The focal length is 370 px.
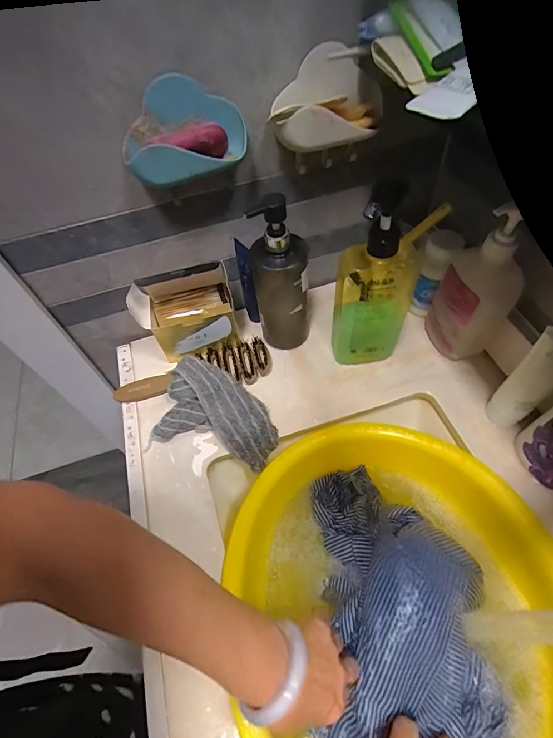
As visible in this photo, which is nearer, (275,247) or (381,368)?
(275,247)

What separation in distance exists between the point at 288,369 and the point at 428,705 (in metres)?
0.380

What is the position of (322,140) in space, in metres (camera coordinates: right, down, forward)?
(0.050, -0.247, 0.399)

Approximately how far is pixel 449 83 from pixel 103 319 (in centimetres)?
46.7

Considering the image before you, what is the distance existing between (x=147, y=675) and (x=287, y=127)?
0.534 meters

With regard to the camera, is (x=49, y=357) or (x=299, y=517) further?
(x=49, y=357)

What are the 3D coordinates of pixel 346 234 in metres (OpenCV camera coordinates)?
(0.098, -0.187, 0.514)

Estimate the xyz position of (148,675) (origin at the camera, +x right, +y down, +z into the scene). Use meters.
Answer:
(-0.115, 0.275, 0.331)

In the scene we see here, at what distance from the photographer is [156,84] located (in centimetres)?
33.7

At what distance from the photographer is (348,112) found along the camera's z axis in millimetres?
400

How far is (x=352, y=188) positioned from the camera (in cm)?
48.7

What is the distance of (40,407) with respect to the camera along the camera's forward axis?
1348 mm

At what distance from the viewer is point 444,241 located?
0.477m

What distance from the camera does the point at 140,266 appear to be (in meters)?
0.470

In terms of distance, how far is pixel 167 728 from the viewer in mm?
314

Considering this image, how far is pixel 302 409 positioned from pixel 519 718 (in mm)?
363

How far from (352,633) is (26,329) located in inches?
20.91

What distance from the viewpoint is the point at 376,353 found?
1.607 ft

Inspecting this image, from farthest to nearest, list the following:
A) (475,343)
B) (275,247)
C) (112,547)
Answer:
(475,343)
(275,247)
(112,547)

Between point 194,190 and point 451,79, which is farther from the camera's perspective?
point 194,190

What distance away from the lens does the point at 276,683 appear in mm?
279

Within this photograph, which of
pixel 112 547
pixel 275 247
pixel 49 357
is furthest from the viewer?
pixel 49 357

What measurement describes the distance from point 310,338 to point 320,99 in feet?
0.920
